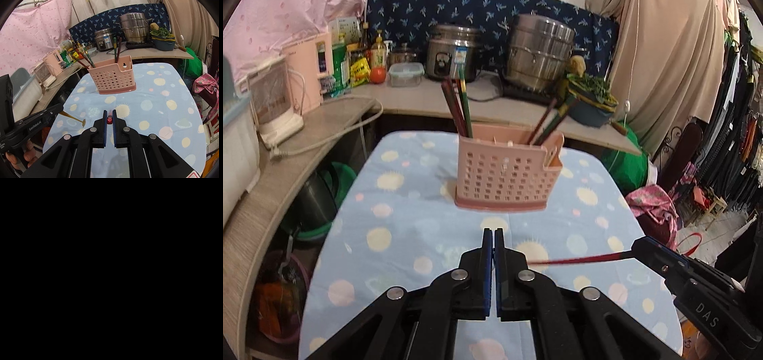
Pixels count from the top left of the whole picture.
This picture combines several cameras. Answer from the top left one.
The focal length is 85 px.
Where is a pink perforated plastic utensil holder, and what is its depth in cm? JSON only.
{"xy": [113, 78], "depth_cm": 34.9}
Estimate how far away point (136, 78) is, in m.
0.434
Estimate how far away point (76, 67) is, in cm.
71.0
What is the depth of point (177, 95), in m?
0.275
